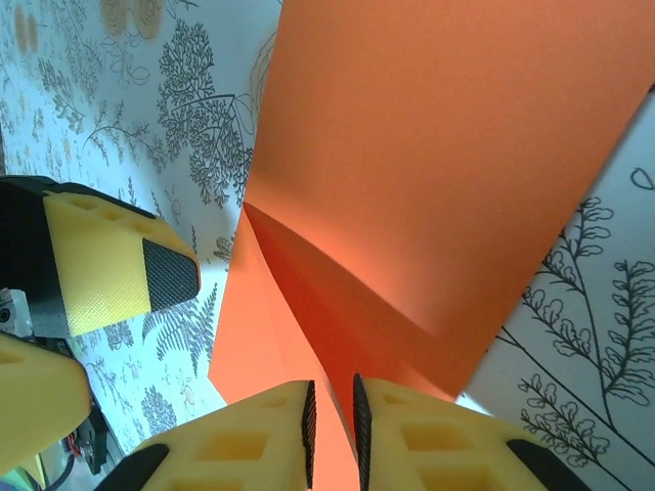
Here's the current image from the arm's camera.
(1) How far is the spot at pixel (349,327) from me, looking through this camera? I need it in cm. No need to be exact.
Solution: Around 12 centimetres.
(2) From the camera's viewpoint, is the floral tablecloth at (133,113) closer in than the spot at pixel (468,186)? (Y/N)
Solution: N
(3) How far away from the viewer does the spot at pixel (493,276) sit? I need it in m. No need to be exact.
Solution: Its depth is about 0.09 metres.
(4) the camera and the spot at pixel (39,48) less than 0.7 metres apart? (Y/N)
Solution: Y
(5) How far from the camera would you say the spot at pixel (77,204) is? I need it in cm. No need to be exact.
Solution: Looks like 15 centimetres.
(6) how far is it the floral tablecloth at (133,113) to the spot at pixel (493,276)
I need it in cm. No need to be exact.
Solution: approx 20 centimetres
